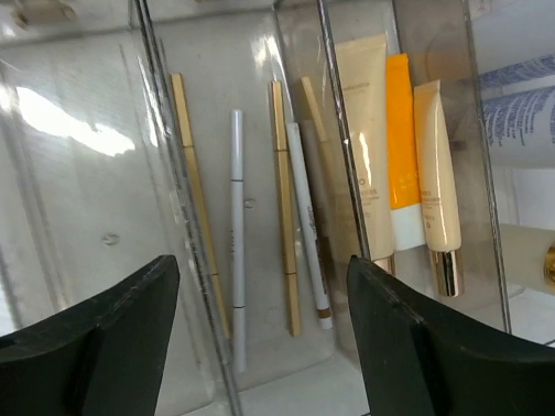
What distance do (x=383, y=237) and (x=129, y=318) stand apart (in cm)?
17.5

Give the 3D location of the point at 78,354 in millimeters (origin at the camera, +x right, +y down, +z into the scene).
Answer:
(-34, 25, 73)

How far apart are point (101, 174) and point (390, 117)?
165mm

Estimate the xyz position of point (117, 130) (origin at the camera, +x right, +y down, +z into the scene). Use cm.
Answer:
(-8.6, -4.1, 22.8)

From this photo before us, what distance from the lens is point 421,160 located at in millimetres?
254

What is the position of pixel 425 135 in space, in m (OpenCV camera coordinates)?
(0.084, -0.041, 0.250)

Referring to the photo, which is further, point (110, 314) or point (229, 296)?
point (229, 296)

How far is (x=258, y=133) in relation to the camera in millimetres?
252

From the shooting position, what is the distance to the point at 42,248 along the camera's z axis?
221mm

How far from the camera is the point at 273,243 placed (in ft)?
0.85

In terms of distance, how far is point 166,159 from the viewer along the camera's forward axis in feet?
0.78

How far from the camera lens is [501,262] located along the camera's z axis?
23.9 centimetres

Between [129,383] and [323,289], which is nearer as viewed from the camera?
[129,383]

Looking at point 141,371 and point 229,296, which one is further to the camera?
point 229,296

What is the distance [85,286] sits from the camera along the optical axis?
23.0cm

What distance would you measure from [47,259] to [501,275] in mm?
244

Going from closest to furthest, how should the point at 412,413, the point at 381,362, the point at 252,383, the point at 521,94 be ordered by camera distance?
the point at 412,413, the point at 381,362, the point at 521,94, the point at 252,383

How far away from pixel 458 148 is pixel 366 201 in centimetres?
6.2

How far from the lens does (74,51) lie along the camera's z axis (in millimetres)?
218

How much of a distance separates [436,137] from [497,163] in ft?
0.13

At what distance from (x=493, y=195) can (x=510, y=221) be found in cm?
9.5

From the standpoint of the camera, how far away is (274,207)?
258 mm

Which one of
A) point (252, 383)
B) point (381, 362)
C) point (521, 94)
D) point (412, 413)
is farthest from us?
point (252, 383)
